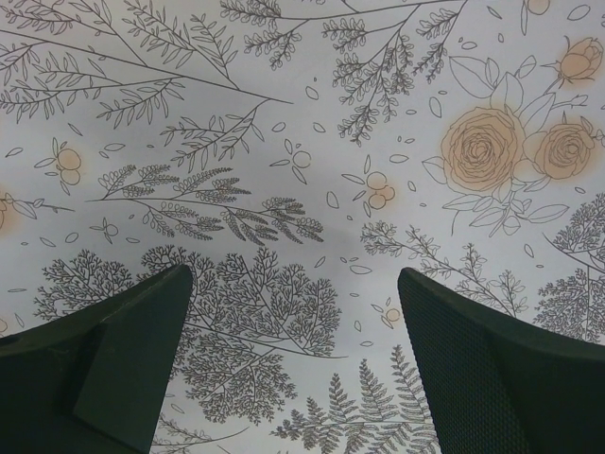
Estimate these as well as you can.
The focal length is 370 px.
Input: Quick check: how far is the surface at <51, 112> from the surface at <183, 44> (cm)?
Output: 6.6 centimeters.
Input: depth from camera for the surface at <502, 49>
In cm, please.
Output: 16.2 centimeters.
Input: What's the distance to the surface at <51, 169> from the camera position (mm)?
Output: 169 millimeters.
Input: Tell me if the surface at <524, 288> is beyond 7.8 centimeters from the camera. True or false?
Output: True.
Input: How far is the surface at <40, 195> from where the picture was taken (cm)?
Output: 17.2 centimeters.
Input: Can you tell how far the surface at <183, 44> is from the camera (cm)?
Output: 15.7 centimeters.
